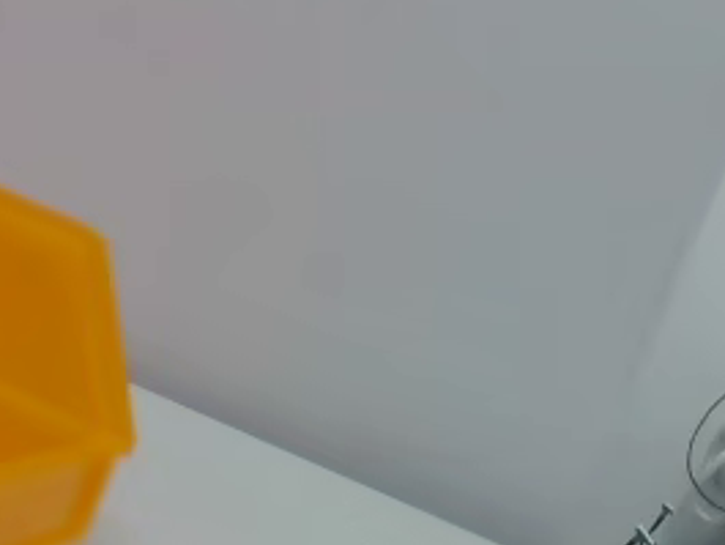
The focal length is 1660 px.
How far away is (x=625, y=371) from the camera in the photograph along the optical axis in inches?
34.05

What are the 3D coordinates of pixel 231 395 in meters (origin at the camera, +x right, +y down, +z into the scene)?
(-0.071, 0.066, 0.897)

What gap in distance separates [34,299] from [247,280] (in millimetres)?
353

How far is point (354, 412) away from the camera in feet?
2.914

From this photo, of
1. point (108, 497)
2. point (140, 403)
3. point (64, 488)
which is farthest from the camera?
point (140, 403)

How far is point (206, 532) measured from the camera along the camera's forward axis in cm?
68.4

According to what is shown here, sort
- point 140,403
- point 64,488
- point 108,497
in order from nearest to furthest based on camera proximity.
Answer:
1. point 64,488
2. point 108,497
3. point 140,403

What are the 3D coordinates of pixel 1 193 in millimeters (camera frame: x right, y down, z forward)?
(-118, -26, 546)

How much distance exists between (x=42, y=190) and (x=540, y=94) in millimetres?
270

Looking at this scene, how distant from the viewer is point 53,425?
0.537 meters

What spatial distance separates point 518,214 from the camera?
865 mm

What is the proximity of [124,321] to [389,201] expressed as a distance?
0.523 ft

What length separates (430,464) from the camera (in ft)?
2.903

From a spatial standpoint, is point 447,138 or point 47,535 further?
point 447,138

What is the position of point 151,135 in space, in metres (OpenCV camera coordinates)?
(-0.112, -0.072, 0.891)

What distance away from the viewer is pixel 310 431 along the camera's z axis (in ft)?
2.926

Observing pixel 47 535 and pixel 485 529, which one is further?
pixel 485 529

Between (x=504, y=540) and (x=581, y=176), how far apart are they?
0.196m

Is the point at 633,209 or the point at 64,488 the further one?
the point at 633,209

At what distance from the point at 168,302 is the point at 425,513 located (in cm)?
18.2

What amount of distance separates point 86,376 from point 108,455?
0.089ft

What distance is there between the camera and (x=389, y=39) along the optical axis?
86.6 centimetres

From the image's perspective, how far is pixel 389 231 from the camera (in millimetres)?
876
